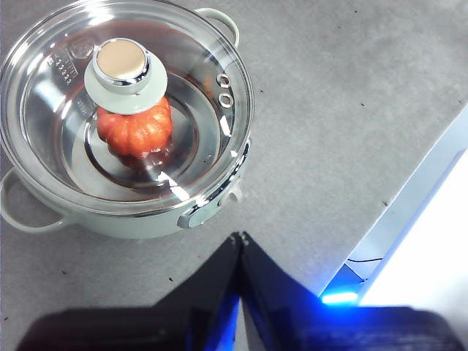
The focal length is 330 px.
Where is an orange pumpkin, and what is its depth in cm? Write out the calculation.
Position in the image: (139, 134)
Edge pixels: (99, 135), (172, 124)
Size in the image = √((172 − 99)² + (135 − 124)²) = 74 px
Real size ≈ 7.4 cm
Depth = focal length × real size ÷ size in the image = 330 × 7.4 ÷ 74 = 33.0 cm
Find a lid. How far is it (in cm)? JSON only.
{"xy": [86, 168], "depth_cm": 39.6}
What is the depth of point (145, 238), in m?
0.423
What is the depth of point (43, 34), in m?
0.334
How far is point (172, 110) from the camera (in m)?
0.460
